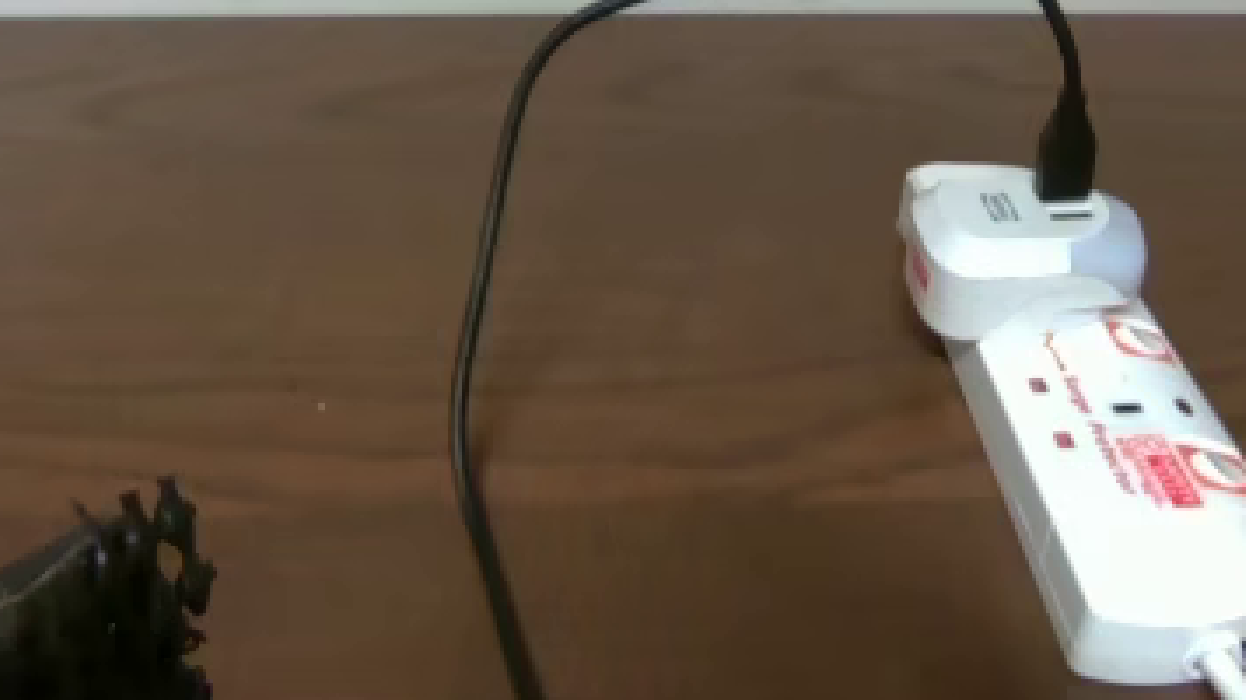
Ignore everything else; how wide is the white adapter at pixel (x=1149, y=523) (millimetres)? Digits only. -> 64
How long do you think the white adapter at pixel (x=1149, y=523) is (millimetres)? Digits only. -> 152
